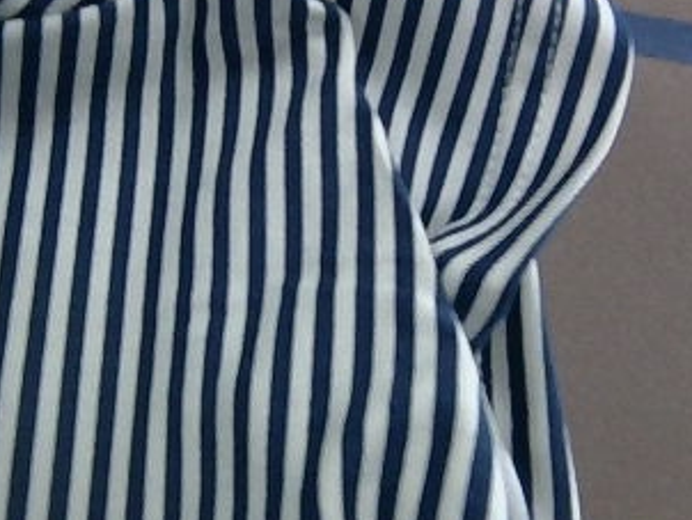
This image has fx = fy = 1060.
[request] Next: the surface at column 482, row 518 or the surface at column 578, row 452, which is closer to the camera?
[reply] the surface at column 482, row 518
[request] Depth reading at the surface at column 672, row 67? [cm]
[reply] 23.2 cm
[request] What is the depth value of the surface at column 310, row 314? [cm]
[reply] 17.3 cm
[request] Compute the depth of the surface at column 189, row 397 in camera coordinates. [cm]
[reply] 17.3 cm
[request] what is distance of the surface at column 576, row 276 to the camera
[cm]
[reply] 21.3 cm
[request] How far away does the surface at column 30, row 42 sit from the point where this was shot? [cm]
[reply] 17.9 cm
